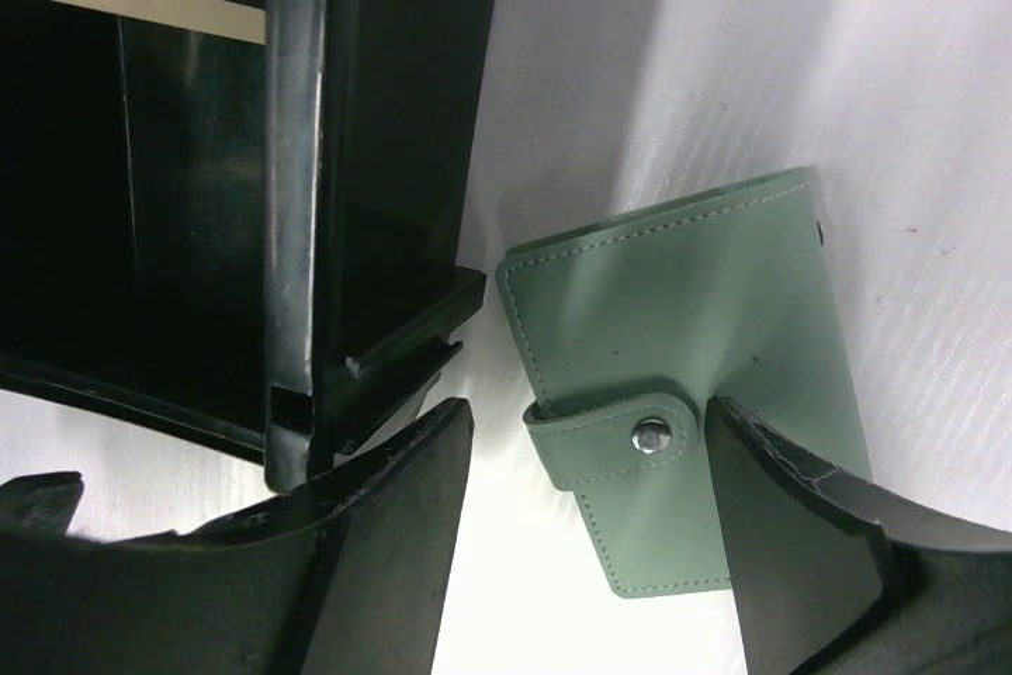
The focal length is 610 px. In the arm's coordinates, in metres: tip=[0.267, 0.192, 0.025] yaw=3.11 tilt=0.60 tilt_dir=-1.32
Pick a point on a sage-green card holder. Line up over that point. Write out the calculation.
Sage-green card holder: pixel (672, 310)
Where the gripper would land: (590, 399)
Offset right in the picture ≈ 0.019 m
Offset up in the picture ≈ 0.024 m
Picture right, in the arm's axes = (cos(yaw), sin(yaw)) = (cos(3.11), sin(3.11)) = (-1.000, 0.032)
Picture up, in the arm's axes = (-sin(yaw), cos(yaw)) = (-0.032, -1.000)
Move = offset right · picture right + offset up · picture up = 0.019 · (-1.000, 0.032) + 0.024 · (-0.032, -1.000) = (-0.020, -0.023) m
New position = tip + move = (0.267, 0.192) + (-0.020, -0.023) = (0.247, 0.169) m
Distance to move = √((-0.020)² + (-0.023)²) = 0.030 m
Lined up before moving (within 0.02 m)? 0.030 ≥ 0.02, so no
